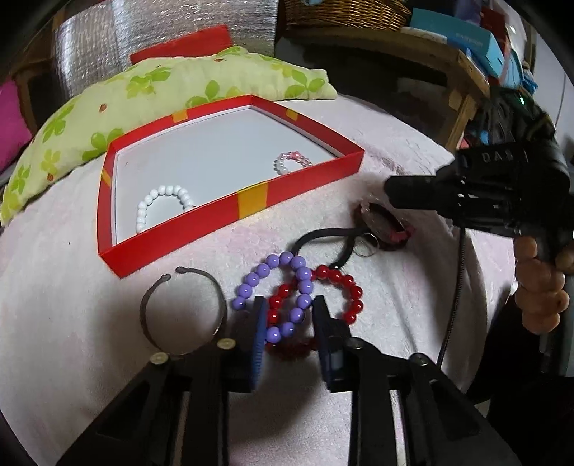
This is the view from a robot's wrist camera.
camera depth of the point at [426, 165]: 28.8 centimeters
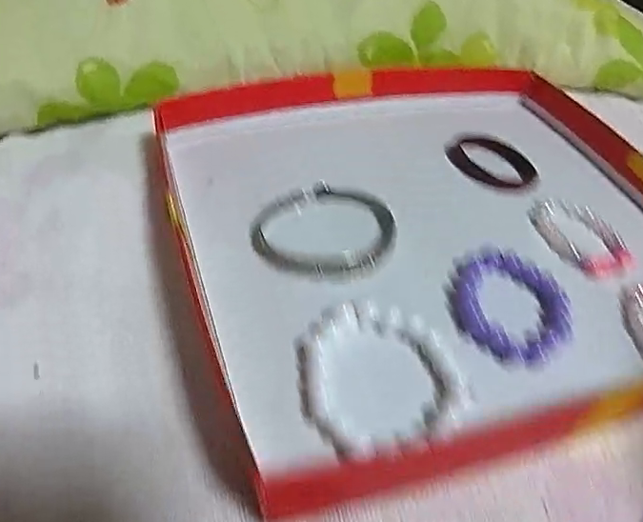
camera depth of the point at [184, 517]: 17.0 centimeters
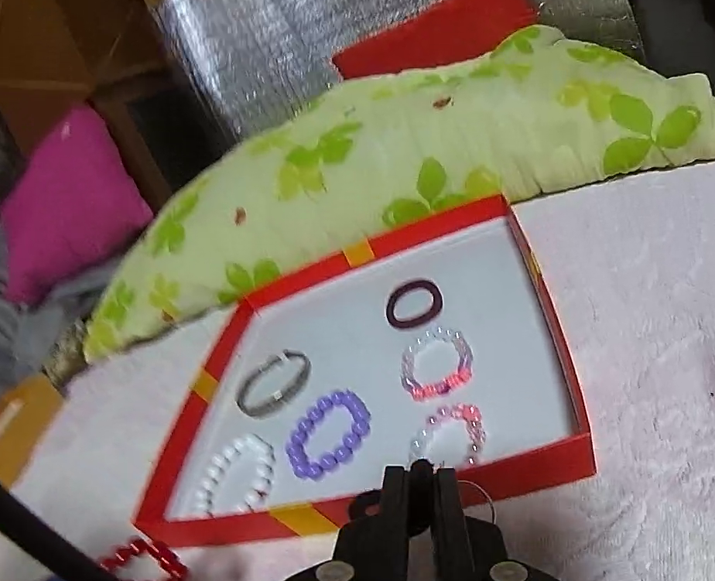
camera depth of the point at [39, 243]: 83.6 centimeters
